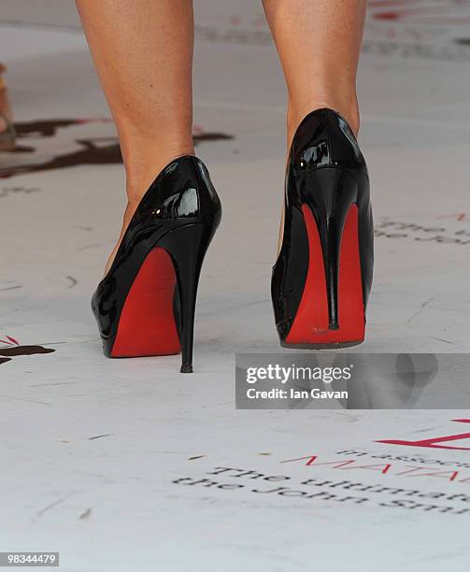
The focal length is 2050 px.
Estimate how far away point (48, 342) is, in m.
1.95
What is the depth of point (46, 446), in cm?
165.1
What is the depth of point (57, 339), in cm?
196.0
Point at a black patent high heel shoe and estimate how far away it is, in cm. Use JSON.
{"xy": [323, 237], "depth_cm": 178.6}
